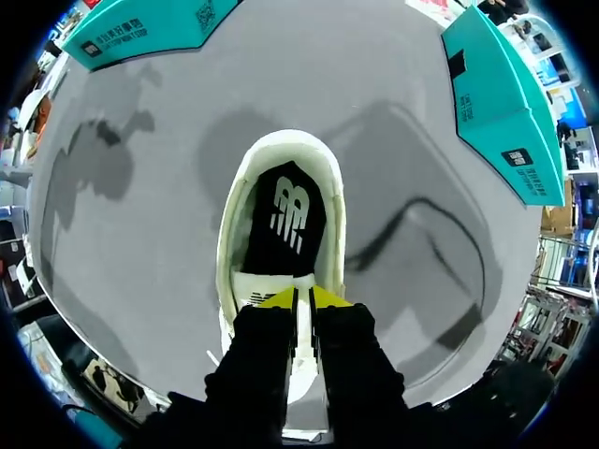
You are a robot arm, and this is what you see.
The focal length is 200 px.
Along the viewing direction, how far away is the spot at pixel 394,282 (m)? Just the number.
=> 0.218
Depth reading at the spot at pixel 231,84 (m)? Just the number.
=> 0.187
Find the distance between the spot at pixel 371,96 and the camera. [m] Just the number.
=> 0.203
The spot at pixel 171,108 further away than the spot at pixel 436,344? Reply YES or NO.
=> NO.
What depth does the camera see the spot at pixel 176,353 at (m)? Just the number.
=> 0.194
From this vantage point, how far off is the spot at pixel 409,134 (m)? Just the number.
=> 0.210
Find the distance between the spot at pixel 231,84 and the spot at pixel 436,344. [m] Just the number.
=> 0.507
